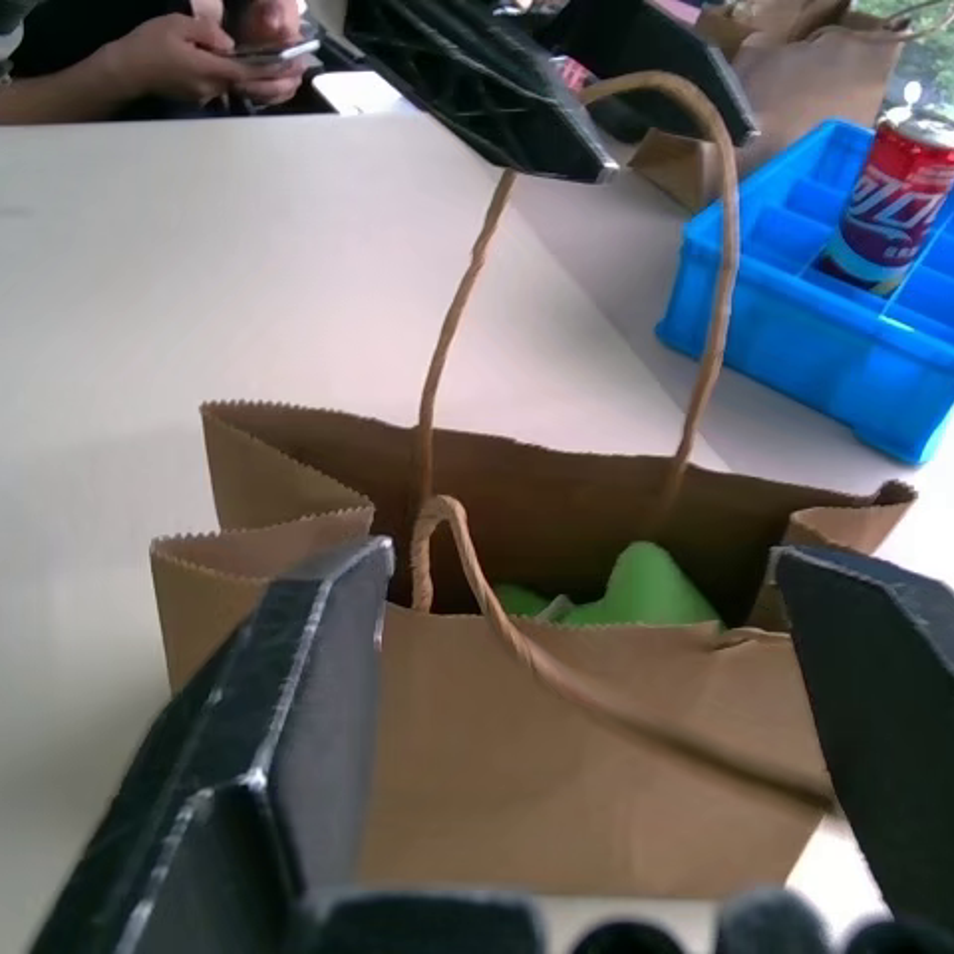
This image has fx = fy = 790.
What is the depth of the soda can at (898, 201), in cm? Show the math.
True span: about 5.9 cm
Edges: (856, 182), (934, 217)
Span in pixels = sqrt((934 - 856)^2 + (217 - 182)^2) = 85 px
Distance = focal length * true span / span in pixels = 790 * 5.9 / 85 = 54.8 cm
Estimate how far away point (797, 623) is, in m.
0.098
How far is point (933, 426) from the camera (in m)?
0.480
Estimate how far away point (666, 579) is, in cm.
24.0
